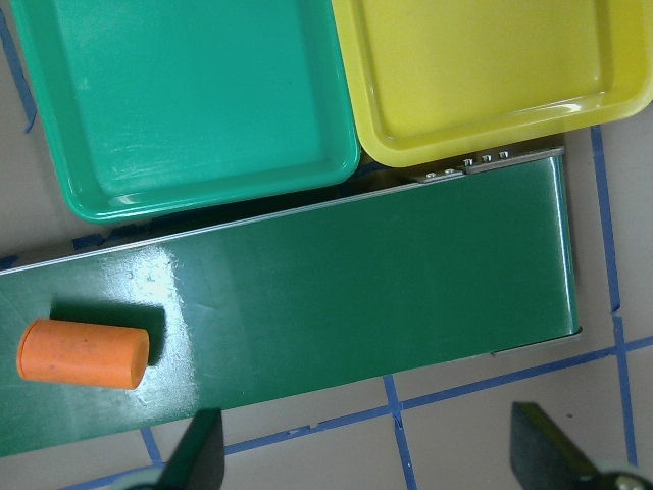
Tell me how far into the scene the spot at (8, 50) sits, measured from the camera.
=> about 39.1 centimetres
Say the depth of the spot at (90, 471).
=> about 47.2 centimetres
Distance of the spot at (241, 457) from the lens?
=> about 48.1 centimetres
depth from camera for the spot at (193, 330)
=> about 38.1 centimetres
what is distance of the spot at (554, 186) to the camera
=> about 37.0 centimetres
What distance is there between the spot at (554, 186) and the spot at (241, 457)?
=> about 38.9 centimetres
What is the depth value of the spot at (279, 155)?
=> about 42.0 centimetres
